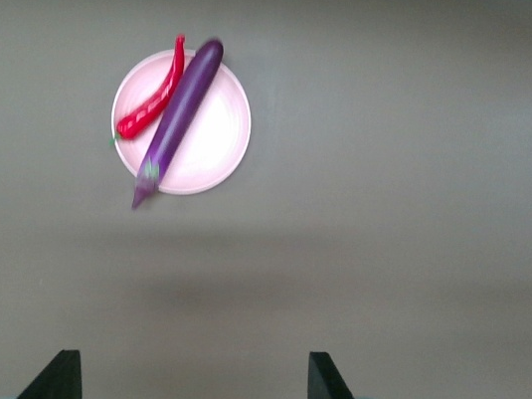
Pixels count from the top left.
the red chili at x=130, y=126 offset from fingertips (inches; positive means right and down and forward) ... -4.6, -5.9, +15.5
wrist cam up-down from the gripper's centerline to the pink plate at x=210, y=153 (inches; positive means down) ... -4.5
Fingers up or down in cam image for the purple eggplant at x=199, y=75 ... up
jaw tips to the pink plate forward along the approach axis (inches) ... 16.4
the purple eggplant forward distance from tips along the gripper's pointing direction (inches) ... 14.8
